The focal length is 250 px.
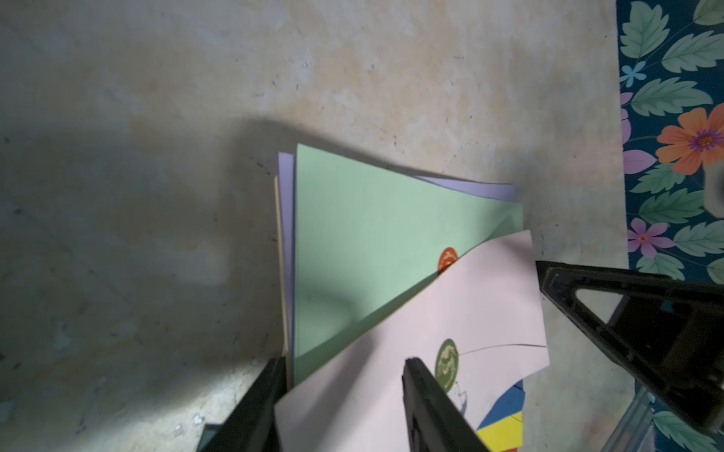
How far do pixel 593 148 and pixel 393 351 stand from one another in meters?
0.389

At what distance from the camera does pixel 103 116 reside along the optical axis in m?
0.091

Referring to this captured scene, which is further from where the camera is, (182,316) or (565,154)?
(565,154)

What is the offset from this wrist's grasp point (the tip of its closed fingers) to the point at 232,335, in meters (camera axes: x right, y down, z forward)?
(-0.052, -0.006, 0.016)

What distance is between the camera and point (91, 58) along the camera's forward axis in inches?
3.51

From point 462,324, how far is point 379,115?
0.127 meters

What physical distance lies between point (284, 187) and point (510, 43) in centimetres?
25.1

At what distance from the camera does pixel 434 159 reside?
0.569 ft

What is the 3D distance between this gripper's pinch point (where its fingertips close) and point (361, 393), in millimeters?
24

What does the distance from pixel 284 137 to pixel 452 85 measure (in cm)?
13.7

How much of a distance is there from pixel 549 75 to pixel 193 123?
0.337 meters

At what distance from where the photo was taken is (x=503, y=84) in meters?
0.221

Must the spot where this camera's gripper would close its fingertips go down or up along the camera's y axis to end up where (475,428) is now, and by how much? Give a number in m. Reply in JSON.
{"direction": "down", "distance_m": 0.076}

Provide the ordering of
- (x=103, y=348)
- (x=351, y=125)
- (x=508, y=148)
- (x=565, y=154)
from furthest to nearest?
(x=565, y=154)
(x=508, y=148)
(x=351, y=125)
(x=103, y=348)

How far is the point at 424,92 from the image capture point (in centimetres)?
17.1

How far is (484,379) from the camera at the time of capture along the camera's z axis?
6.52 inches

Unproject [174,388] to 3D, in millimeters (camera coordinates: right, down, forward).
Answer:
(-70, 60, 101)

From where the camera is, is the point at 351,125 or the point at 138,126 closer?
the point at 138,126

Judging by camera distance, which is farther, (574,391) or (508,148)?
(574,391)

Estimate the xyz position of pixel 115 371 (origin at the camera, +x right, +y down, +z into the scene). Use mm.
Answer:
(-85, 49, 91)

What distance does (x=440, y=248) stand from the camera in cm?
14.8

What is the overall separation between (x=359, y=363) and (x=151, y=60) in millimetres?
144

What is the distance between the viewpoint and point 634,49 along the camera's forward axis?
40.2 cm

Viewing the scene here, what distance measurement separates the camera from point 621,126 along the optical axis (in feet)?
1.253

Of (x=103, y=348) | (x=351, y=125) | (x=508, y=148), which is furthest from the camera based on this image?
(x=508, y=148)

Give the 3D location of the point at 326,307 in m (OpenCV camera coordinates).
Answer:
(-0.011, 0.033, 0.113)

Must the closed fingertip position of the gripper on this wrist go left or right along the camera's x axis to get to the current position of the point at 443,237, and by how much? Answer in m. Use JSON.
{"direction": "right", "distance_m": 0.055}
